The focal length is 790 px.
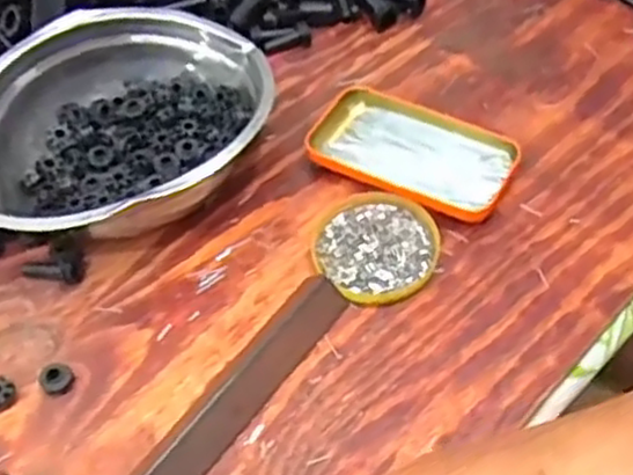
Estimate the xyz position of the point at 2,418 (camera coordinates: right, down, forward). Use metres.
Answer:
(-0.188, 0.109, 0.484)

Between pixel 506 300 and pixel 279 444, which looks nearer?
pixel 279 444

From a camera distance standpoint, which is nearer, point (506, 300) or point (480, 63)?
point (506, 300)

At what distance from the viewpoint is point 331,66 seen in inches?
26.00

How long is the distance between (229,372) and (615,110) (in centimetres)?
35.2

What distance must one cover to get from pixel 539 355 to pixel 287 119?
0.272 metres

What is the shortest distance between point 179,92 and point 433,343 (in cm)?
28.2

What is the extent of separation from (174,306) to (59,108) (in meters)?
0.205

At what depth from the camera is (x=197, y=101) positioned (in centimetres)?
61.4

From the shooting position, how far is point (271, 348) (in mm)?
493

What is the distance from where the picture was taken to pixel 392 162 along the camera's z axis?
1.956 ft

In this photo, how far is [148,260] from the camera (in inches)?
21.90

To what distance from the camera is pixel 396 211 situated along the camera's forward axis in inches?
21.56

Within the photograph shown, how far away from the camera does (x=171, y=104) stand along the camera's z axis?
615mm

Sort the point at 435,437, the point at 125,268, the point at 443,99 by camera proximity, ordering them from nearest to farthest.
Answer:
the point at 435,437 < the point at 125,268 < the point at 443,99

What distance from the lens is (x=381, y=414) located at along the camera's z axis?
46.2 cm

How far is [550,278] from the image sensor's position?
51.0 centimetres

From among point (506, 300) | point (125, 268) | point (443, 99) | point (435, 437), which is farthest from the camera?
point (443, 99)

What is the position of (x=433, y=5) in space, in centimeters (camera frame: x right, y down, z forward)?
(10.1, -20.0, 69.3)

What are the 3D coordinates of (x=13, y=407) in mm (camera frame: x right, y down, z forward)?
(-183, 103, 489)

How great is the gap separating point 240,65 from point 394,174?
5.58 inches

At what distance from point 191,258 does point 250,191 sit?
2.76 inches

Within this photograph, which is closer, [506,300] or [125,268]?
[506,300]
